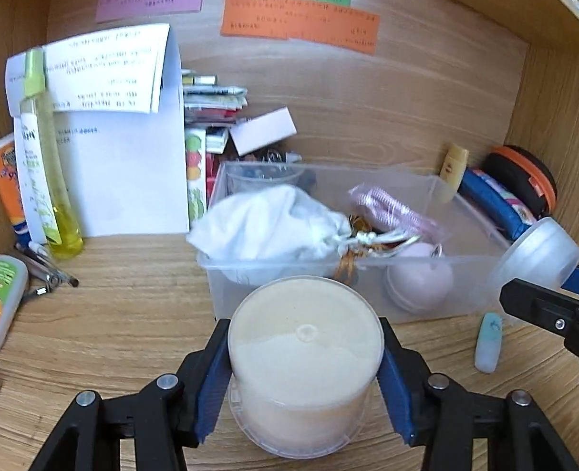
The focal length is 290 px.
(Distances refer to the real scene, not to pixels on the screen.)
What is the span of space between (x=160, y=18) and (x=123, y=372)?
15.24 inches

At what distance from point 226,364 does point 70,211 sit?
264 mm

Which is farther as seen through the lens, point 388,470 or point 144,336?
point 144,336

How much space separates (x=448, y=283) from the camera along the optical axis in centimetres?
20.2

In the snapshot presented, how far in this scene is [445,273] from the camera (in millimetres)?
194

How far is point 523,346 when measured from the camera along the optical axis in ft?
0.679

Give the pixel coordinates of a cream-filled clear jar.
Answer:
(305, 362)

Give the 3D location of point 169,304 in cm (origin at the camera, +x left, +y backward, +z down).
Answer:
(10.1, -22.6, 5.6)

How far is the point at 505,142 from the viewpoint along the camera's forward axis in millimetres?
442

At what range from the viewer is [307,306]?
10.5 cm

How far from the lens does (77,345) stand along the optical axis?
173 mm

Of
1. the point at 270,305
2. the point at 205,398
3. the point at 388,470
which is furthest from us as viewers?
the point at 388,470

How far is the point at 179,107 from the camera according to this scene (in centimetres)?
23.3

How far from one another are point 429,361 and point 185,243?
0.256 metres

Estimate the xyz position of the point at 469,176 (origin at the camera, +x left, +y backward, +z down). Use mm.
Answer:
(-299, -418, -103)

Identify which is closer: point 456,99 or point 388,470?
point 388,470

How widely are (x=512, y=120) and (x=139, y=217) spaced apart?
2.088ft

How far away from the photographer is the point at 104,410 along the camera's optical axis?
0.202ft
